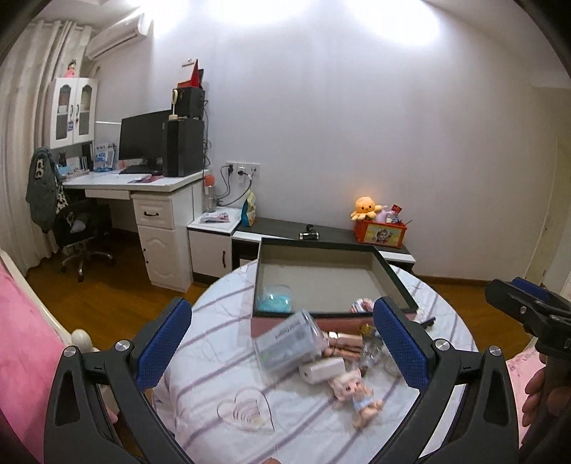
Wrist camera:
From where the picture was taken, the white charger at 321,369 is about 231 millimeters away.
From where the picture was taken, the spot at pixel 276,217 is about 1608 millimeters away.
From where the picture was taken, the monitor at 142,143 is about 1318 millimeters away.
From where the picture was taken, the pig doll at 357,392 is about 199 millimeters away.
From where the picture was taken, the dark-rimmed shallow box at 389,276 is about 422 millimeters away.
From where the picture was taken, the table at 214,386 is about 221 millimeters away.
